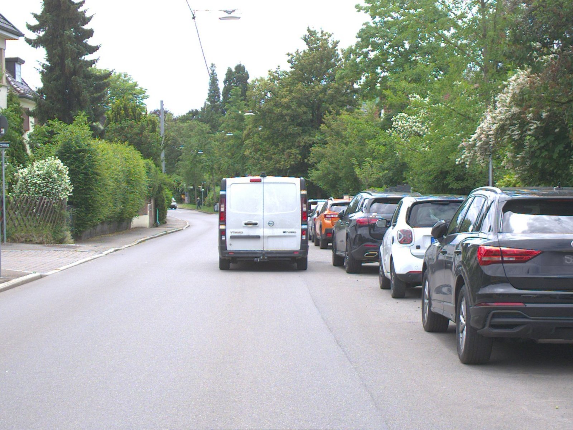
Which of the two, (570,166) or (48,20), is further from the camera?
(48,20)

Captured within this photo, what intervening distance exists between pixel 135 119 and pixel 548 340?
5742cm

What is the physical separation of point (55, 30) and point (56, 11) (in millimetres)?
1338

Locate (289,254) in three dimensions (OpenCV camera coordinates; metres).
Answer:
(0.07, 0.77, 24.24)

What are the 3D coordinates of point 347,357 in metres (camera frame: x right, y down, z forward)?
(0.56, 1.30, 11.35)

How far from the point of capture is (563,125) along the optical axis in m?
21.6

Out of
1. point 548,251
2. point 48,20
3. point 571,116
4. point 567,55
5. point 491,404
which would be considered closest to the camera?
point 491,404

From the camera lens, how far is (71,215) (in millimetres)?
38358

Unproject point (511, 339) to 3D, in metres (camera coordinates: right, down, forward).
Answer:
(1.88, 1.03, 10.31)

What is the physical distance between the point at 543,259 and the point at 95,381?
151 inches

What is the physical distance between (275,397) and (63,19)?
49.3 m

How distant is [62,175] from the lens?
38.0 meters

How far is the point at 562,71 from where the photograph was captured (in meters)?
17.7

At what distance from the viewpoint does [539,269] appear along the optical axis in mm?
10204

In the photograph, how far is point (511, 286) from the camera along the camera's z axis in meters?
10.2

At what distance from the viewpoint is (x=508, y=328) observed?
1036cm

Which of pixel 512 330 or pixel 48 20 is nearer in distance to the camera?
pixel 512 330

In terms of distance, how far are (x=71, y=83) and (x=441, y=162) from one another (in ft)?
87.0

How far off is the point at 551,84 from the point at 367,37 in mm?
45906

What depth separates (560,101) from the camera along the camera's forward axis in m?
18.3

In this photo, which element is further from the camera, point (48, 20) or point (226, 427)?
point (48, 20)

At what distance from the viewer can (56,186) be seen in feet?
124

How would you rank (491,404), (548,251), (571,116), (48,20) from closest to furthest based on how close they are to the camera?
1. (491,404)
2. (548,251)
3. (571,116)
4. (48,20)
